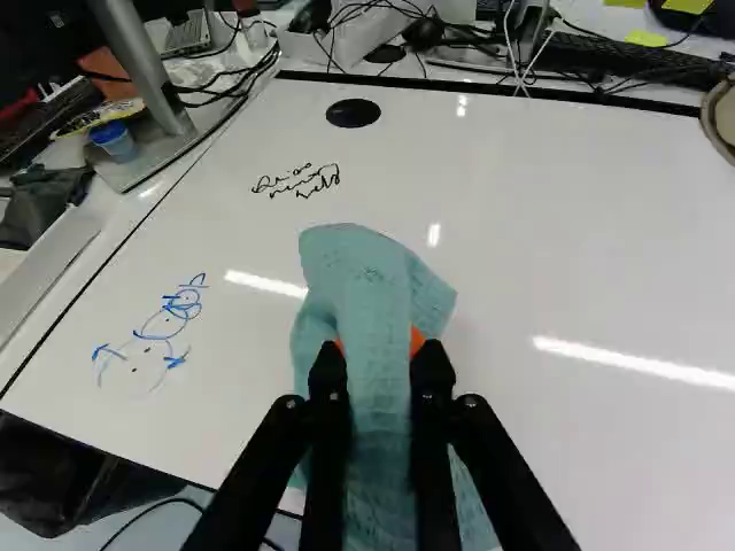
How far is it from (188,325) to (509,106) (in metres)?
0.548

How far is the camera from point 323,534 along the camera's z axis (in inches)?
3.11

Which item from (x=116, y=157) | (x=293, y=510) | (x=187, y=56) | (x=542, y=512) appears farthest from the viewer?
(x=187, y=56)

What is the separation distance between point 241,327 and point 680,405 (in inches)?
14.47

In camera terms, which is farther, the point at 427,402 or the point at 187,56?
the point at 187,56

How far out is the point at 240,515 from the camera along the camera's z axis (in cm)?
8.3

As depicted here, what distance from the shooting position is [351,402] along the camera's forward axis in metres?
0.118

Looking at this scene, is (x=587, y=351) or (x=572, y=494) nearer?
(x=572, y=494)

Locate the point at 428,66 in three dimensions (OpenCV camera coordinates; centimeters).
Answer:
(9.7, -42.5, 51.9)

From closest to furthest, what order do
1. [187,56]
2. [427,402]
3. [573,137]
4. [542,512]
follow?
1. [542,512]
2. [427,402]
3. [573,137]
4. [187,56]

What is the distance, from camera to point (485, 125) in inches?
16.38

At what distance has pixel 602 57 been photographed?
1.521 ft

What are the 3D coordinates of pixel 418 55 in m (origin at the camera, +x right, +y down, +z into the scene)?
(0.080, -0.462, 0.539)

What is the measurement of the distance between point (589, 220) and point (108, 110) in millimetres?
770

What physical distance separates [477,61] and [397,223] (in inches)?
16.83

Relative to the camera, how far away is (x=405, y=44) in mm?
550

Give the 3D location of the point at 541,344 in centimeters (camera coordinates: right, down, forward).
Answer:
(14.0, 5.0, 23.5)

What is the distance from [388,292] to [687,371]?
0.273 meters

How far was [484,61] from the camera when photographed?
502 millimetres

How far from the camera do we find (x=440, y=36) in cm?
55.7

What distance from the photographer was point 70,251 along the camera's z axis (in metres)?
0.356

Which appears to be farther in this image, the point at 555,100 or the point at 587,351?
the point at 555,100

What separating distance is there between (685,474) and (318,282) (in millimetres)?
284
